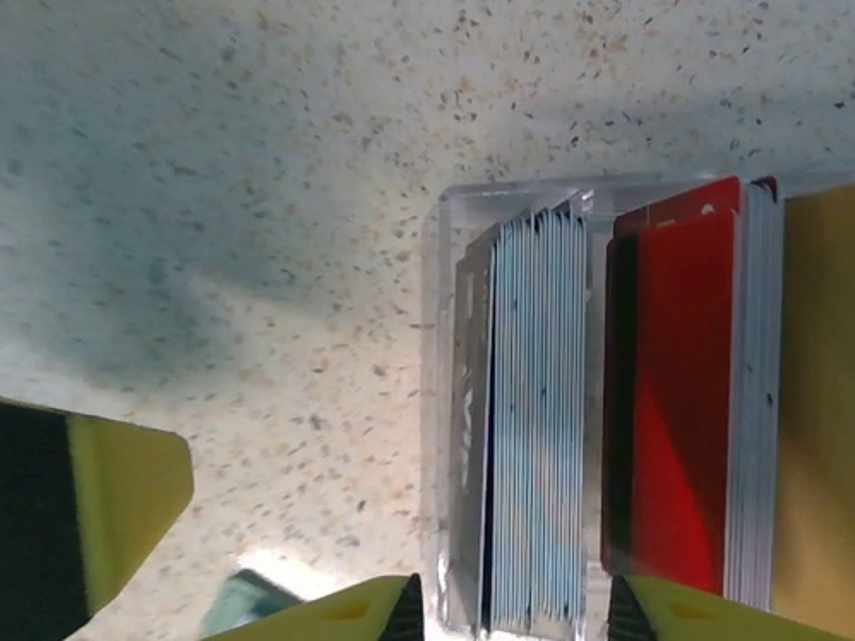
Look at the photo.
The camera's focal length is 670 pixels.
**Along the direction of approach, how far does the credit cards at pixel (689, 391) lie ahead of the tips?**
5.2 cm

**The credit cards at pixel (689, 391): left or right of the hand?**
right

